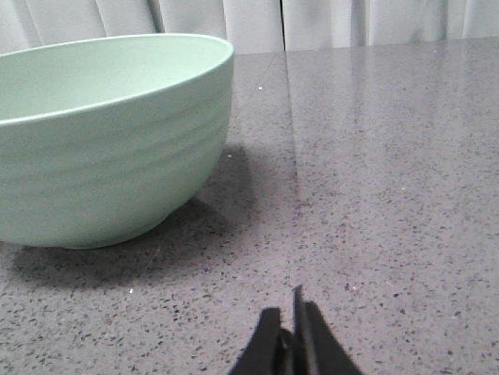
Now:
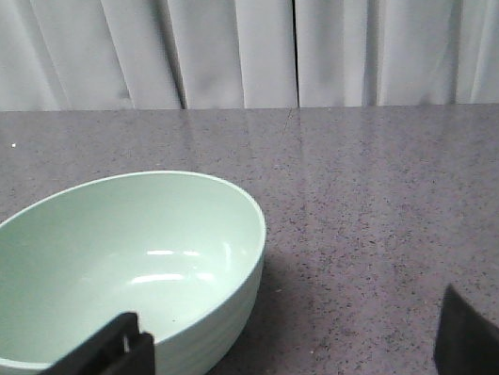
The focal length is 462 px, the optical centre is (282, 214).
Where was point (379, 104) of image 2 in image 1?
[369, 42]
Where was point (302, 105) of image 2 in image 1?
[288, 49]
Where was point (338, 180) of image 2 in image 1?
[325, 94]
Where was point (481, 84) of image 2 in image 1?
[473, 16]
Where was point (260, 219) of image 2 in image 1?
[228, 46]
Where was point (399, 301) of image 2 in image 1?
[391, 169]
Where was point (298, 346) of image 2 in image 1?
[278, 206]
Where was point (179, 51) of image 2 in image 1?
out of view
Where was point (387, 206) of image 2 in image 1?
[377, 107]
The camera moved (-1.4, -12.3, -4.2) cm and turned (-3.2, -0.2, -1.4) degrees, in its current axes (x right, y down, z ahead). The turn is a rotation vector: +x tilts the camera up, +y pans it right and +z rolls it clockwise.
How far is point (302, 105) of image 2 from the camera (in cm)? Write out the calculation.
In image 1: (288, 49)
Lens distortion: small
Without the rotation = (288, 49) rotated by (3.2, 0.2, 1.4) degrees = (294, 19)
Shift in y = 19 - 105 = -86 px
Pixels from centre = 19 - 214 = -195 px
Depth = (focal length · move down - pixels from centre · move ahead) / shift = (462 · (-12.3) - (-195) · (-4.2)) / (-86) = (-5682.6 - 819) / (-86) = -6501.6 / (-86) = 75.6 cm
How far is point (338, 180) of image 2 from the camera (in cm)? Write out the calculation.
In image 1: (325, 94)
Lens distortion: small
Without the rotation = (325, 94) rotated by (3.2, 0.2, 1.4) degrees = (331, 67)
Shift in y = 67 - 180 = -113 px
Pixels from centre = 67 - 214 = -147 px
Depth = (focal length · move down - pixels from centre · move ahead) / shift = (462 · (-12.3) - (-147) · (-4.2)) / (-113) = (-5682.6 - 617.4) / (-113) = -6300 / (-113) = 55.8 cm
